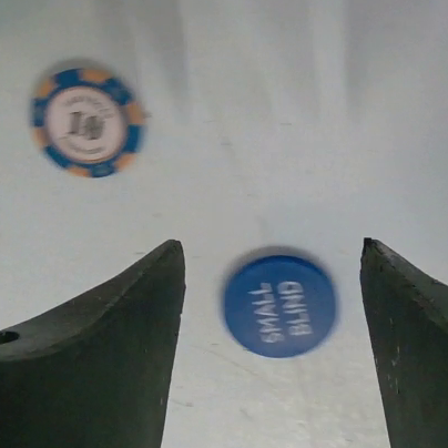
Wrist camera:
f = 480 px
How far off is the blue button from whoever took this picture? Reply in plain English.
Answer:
The blue button sits about 20.0 centimetres away.
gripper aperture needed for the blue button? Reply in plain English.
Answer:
About 4.7 centimetres across.
